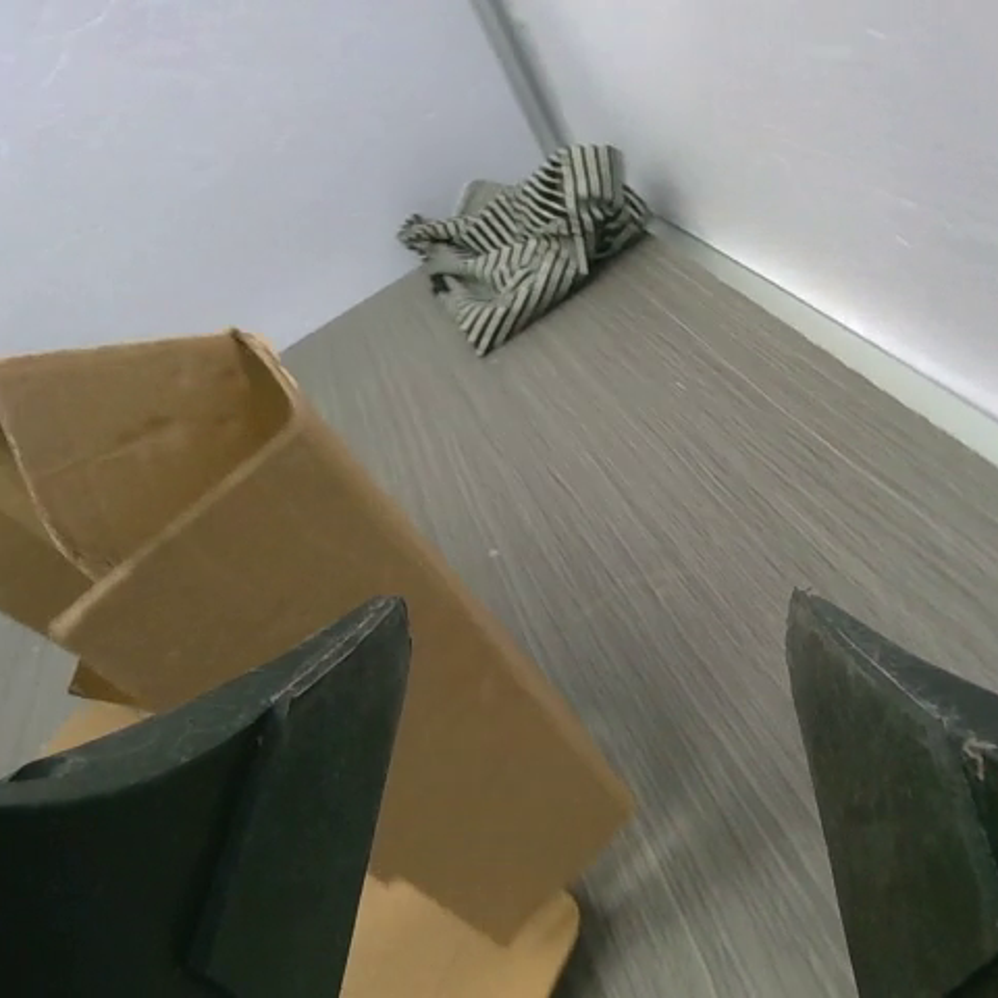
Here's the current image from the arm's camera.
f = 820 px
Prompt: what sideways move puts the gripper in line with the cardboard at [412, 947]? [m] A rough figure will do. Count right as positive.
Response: -0.07

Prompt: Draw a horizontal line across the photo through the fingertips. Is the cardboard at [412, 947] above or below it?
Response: below

